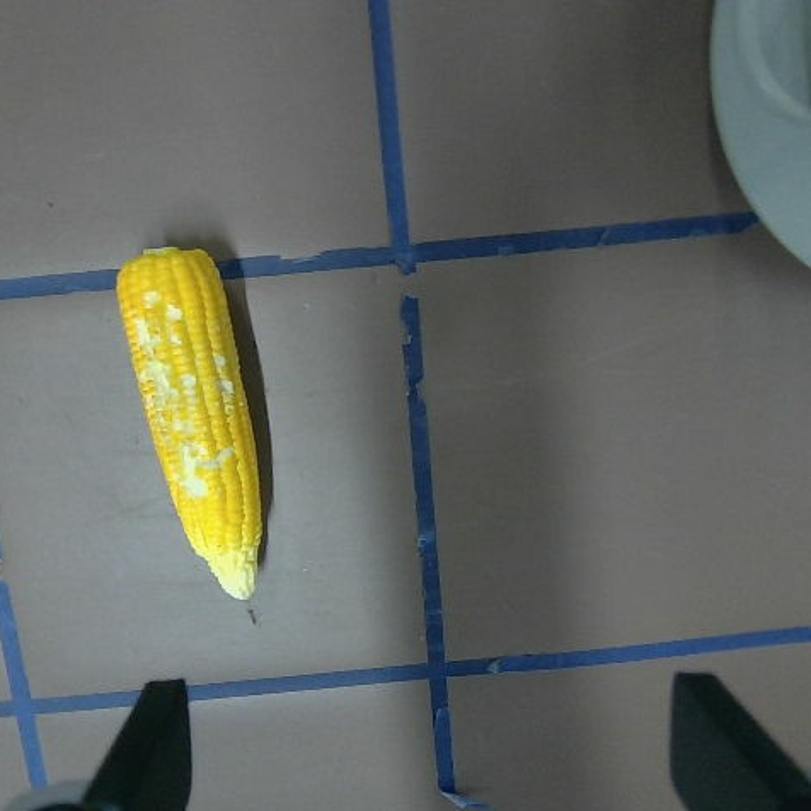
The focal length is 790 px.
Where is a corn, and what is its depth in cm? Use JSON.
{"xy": [174, 310], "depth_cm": 36.3}
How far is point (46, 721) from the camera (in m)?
0.463
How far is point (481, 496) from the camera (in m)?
0.437
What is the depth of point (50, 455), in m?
0.427
